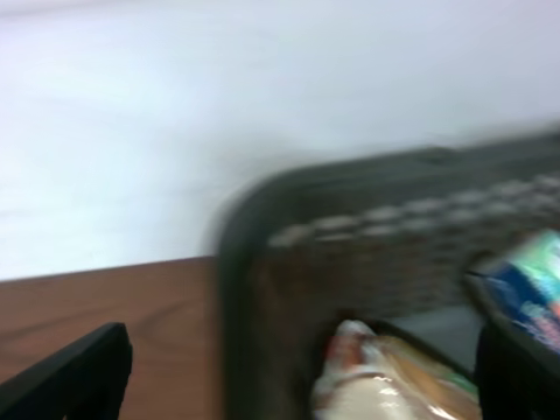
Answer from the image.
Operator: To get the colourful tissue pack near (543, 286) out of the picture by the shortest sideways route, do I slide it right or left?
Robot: Right.
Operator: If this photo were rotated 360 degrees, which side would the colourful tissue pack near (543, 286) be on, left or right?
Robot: Right.
